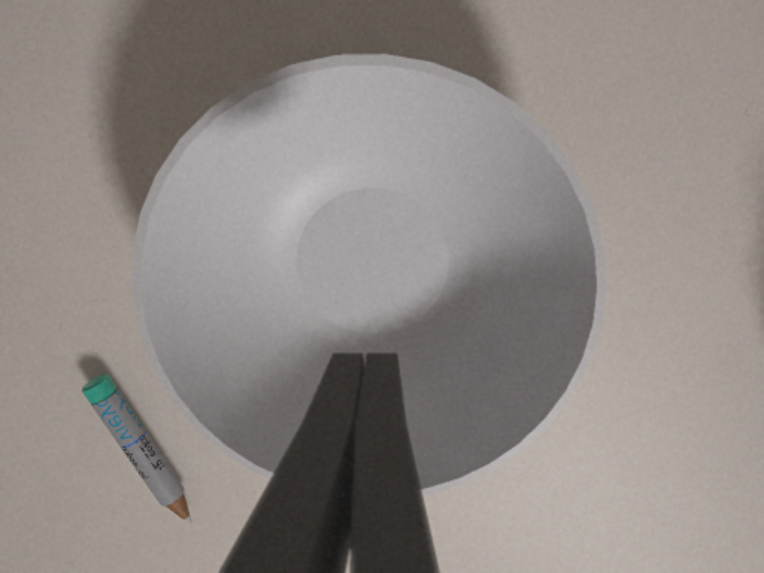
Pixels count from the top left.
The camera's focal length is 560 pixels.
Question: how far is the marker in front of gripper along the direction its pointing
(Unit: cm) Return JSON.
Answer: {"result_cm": 9.9}

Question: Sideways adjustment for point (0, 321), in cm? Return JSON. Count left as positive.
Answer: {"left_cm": 17.0}

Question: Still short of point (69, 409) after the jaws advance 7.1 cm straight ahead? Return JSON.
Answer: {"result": true}

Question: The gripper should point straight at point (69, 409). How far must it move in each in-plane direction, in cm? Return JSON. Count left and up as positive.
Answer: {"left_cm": 14.8, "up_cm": -7.4}

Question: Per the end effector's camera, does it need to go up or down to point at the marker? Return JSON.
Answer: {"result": "down"}

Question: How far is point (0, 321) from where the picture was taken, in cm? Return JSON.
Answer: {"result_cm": 25.0}

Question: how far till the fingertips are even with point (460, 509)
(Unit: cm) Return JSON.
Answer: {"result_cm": 11.5}

